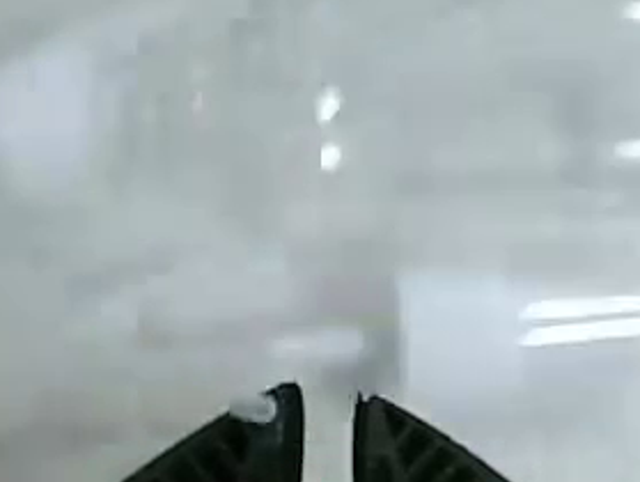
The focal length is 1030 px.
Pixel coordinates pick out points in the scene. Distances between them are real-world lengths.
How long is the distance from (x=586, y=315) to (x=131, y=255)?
7.7 cm

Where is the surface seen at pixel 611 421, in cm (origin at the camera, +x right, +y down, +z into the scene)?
(4.8, 3.0, 16.8)

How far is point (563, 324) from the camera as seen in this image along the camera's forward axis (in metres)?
0.172

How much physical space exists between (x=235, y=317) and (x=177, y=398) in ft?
0.053

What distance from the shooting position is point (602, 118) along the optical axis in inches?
7.20

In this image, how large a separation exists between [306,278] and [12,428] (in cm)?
5.3

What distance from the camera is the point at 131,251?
0.578 feet

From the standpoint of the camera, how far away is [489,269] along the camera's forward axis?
0.175 metres

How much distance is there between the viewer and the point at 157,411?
0.554 ft

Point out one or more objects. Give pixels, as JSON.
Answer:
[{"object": "clear bottles", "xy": [588, 106]}]

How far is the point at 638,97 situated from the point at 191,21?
0.080m

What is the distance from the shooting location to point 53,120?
0.178 meters

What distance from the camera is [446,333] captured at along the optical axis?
0.172 meters

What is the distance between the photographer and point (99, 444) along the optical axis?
16.7cm

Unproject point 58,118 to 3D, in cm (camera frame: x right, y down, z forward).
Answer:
(-4.4, -2.0, 17.8)
